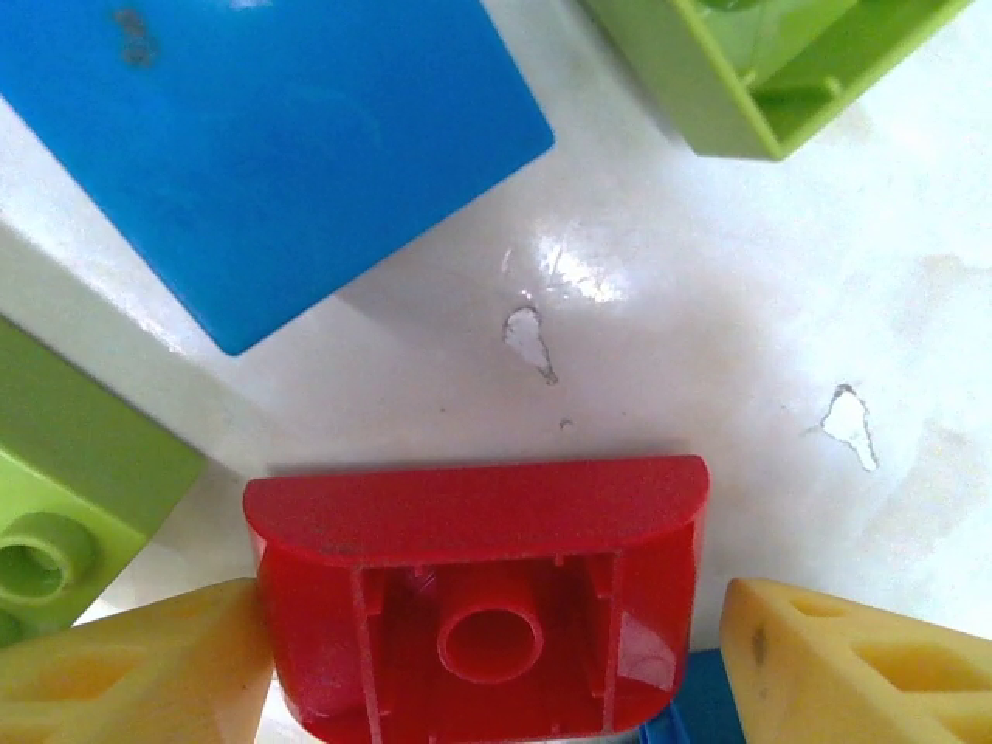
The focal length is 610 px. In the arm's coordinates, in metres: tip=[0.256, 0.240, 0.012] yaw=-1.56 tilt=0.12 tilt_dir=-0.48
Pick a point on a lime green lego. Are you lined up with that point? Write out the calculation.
Lime green lego: at (95, 473)
Where the gripper would land: (500, 609)
Gap right in the image ≈ -0.049 m
Gap up in the image ≈ 0.031 m
Image right, in the arm's axes = (cos(yaw), sin(yaw)) = (cos(-1.56), sin(-1.56)) = (0.011, -1.000)
Image up, in the arm's axes = (-sin(yaw), cos(yaw)) = (1.000, 0.011)
Move = gap right × image right + gap up × image up = -0.049 × (0.011, -1.000) + 0.031 × (1.000, 0.011) = (0.030, 0.049) m
New position = tip + move = (0.256, 0.240) + (0.030, 0.049) = (0.286, 0.289) m
Distance to move = √(0.030² + 0.049²) = 0.057 m
Lined up (within 0.02 m)? 0.057 ≥ 0.02, so no
